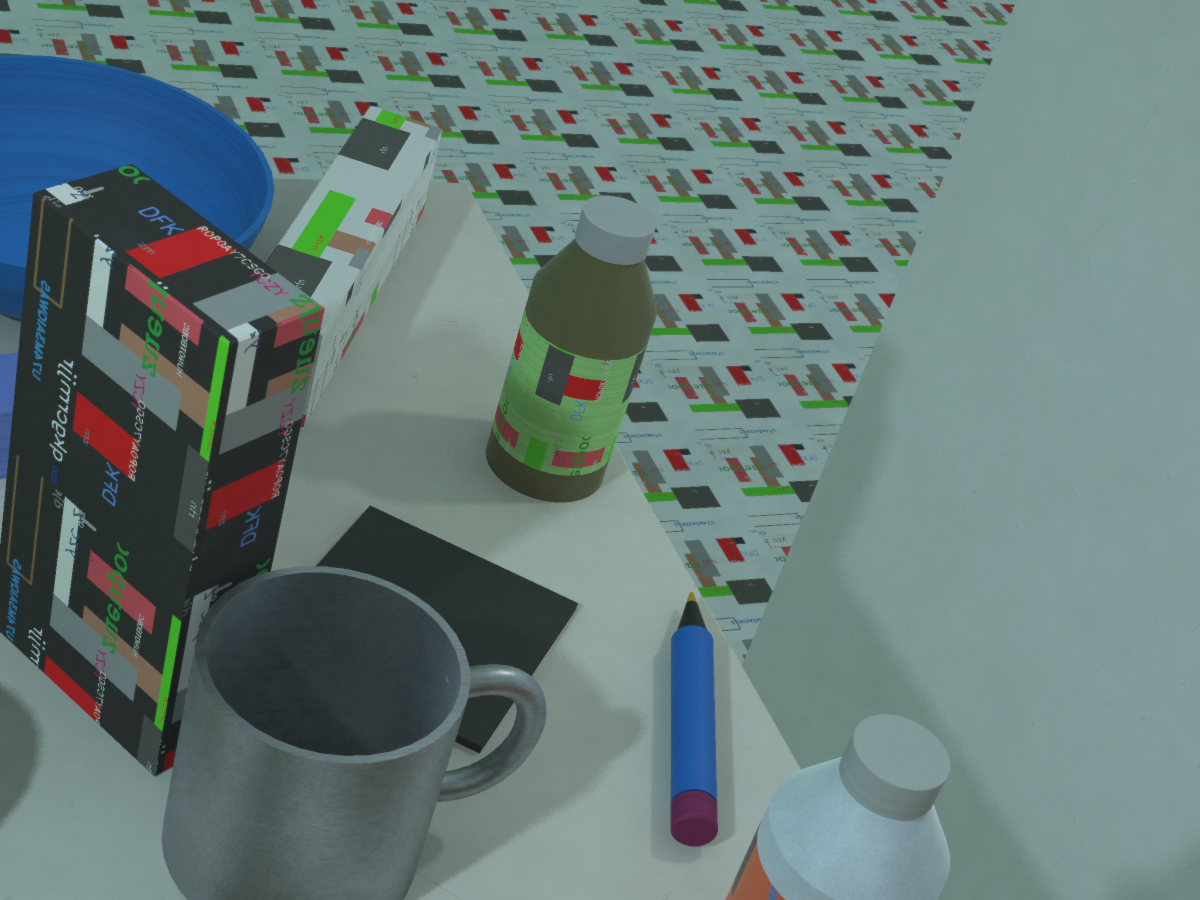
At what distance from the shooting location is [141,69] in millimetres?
2609

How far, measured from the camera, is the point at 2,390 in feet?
2.424

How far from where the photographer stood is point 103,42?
8.660 ft

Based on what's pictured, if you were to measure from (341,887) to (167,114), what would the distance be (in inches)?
17.27

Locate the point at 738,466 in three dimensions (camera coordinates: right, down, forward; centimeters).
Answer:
(15.9, 1.9, 224.3)

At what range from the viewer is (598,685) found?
0.746m

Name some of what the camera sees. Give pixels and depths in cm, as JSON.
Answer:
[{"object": "bottle", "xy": [576, 357], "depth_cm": 78.2}, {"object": "box", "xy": [143, 444], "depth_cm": 59.3}]

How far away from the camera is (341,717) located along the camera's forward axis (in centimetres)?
66.7

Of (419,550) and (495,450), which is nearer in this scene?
(419,550)

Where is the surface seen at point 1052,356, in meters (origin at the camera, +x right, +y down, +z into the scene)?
(0.249, -0.051, 1.073)

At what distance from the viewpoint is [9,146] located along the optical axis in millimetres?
897

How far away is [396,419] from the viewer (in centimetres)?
84.4

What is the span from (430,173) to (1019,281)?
0.348 metres

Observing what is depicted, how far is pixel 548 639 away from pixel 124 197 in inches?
9.91

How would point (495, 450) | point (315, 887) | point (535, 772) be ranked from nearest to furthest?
point (315, 887) → point (535, 772) → point (495, 450)

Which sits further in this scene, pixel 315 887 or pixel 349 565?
pixel 349 565

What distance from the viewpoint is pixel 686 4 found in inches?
127.30

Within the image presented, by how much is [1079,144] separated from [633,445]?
120.7 cm
